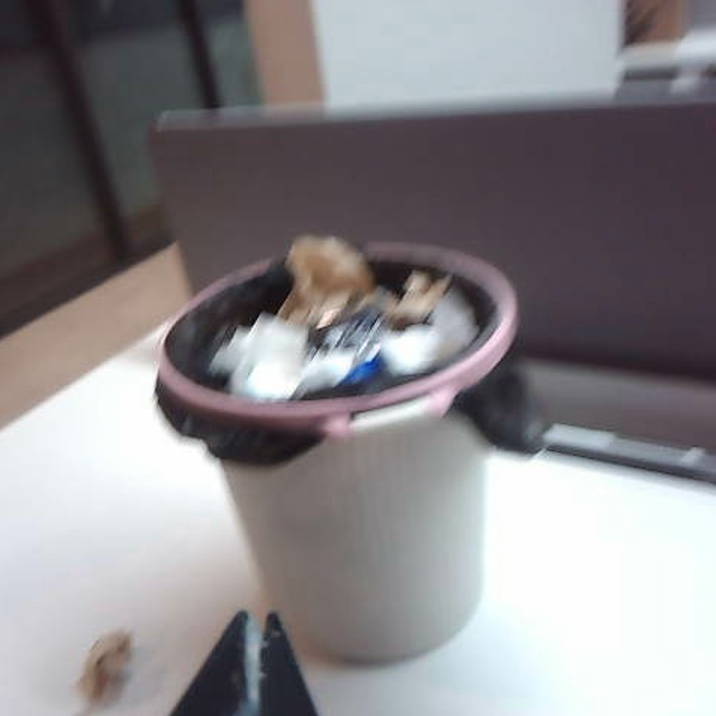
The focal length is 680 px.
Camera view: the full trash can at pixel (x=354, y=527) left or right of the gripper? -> right
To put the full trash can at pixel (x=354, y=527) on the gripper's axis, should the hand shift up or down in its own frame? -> down
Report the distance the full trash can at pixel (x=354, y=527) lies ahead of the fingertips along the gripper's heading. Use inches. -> roughly 10.0in
